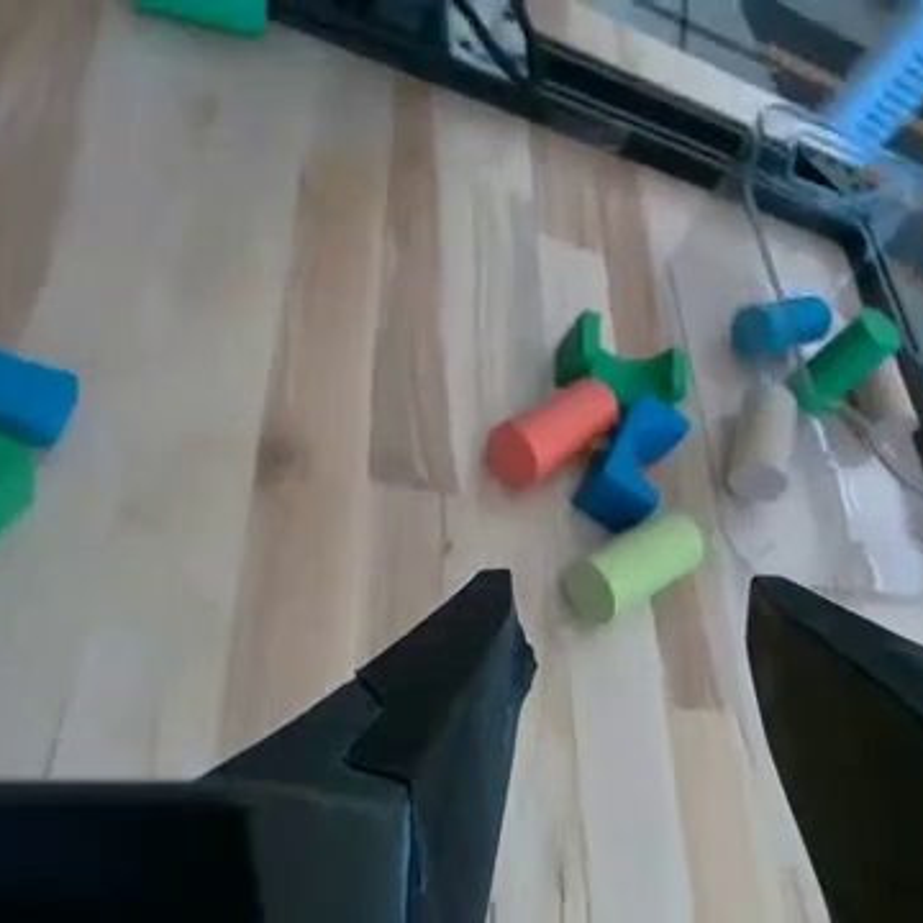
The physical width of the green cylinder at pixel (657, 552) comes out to 2.8cm.
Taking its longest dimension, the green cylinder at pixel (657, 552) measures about 6.7cm.
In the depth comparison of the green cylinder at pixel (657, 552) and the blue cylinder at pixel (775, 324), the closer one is the green cylinder.
